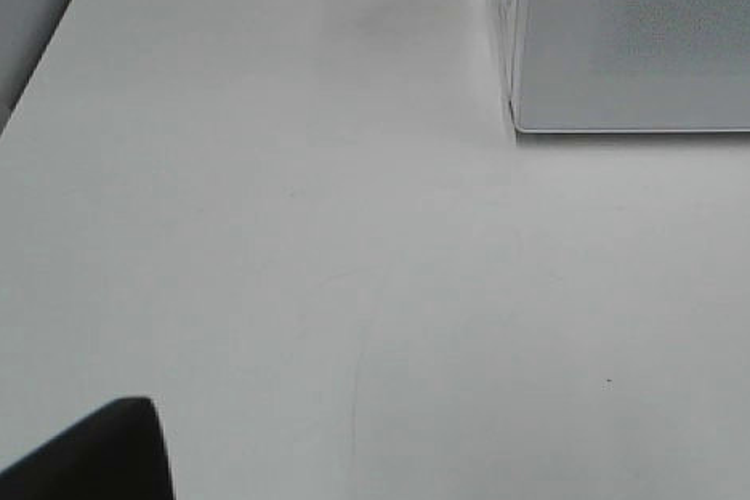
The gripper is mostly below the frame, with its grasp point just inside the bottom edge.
**What offset, measured in the gripper's frame, separates the fingertips from the microwave seen at (637, 29)? Tell me briefly.**
About 98 millimetres right, 43 millimetres up and 396 millimetres forward.

